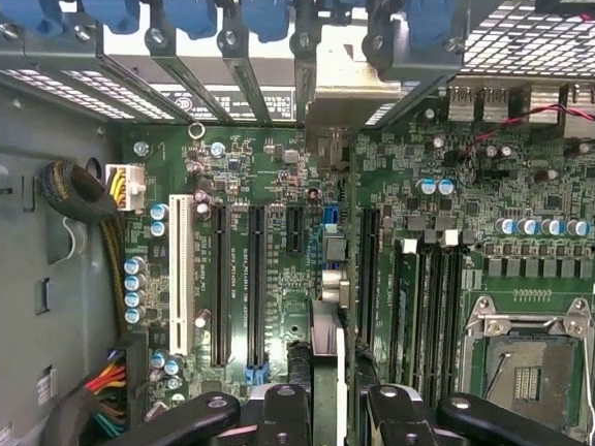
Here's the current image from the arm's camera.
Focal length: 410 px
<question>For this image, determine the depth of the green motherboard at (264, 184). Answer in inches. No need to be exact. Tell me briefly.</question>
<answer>The z-distance from the camera to the green motherboard at (264, 184) is 9 in.</answer>
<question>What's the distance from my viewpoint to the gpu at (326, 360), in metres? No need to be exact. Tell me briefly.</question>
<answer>From the lens, the gpu at (326, 360) is about 0.14 m away.</answer>
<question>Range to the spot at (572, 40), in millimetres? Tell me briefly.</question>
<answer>The spot at (572, 40) sits 143 mm from the camera.</answer>
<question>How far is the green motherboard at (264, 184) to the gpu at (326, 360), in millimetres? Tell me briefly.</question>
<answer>The distance from the green motherboard at (264, 184) to the gpu at (326, 360) is 115 mm.</answer>
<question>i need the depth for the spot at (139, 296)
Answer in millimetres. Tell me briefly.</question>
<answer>The z-distance from the camera to the spot at (139, 296) is 223 mm.</answer>
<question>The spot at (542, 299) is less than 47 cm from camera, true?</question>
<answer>Yep.</answer>
